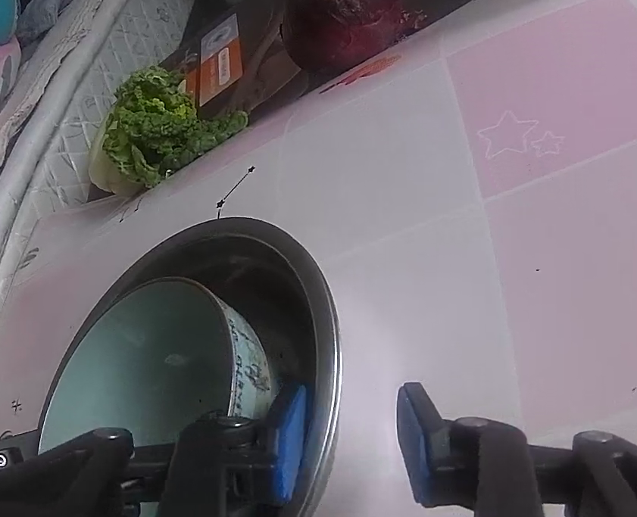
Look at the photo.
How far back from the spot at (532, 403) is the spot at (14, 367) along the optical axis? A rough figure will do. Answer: roughly 23 cm
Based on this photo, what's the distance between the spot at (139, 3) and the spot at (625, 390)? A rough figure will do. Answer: roughly 122 cm
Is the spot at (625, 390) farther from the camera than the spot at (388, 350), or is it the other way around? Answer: the spot at (388, 350)
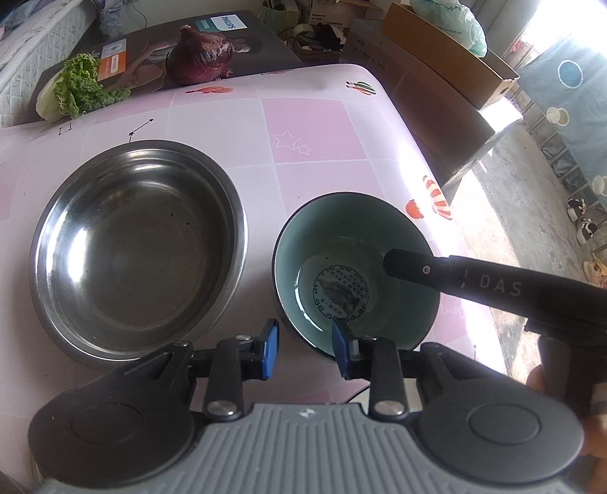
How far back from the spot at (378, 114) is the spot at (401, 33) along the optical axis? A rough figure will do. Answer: roughly 25 cm
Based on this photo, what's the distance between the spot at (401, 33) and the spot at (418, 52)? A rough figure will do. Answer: roughly 7 cm
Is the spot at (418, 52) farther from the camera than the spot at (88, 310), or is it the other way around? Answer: the spot at (418, 52)
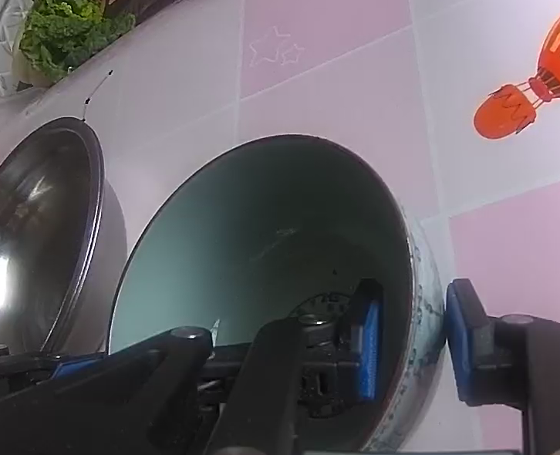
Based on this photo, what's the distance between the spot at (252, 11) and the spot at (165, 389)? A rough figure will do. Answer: roughly 29 cm
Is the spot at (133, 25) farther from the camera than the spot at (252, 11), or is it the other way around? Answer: the spot at (133, 25)
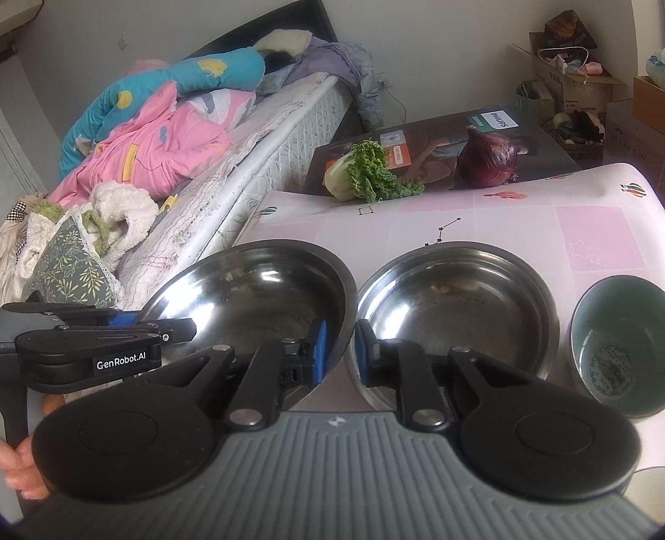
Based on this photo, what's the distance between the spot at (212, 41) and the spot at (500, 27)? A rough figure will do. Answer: roughly 157 cm
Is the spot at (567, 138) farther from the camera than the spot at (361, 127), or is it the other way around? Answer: the spot at (361, 127)
